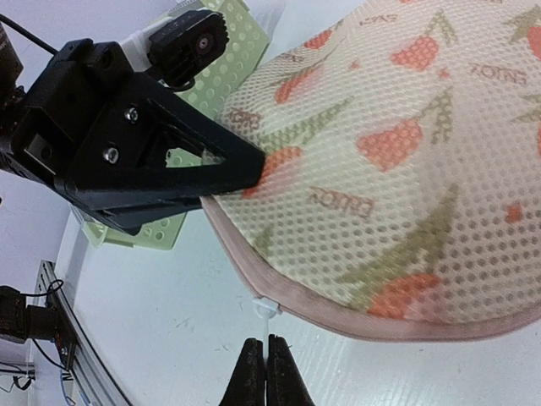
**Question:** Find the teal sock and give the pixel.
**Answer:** No teal sock visible

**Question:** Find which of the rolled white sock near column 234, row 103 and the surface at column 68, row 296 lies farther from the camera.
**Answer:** Not found

**Question:** Give the depth of the pale pink zip edging near column 355, row 323 relative to the camera. Answer in millimetres. No need to be exact. Number only.
**Answer:** 77

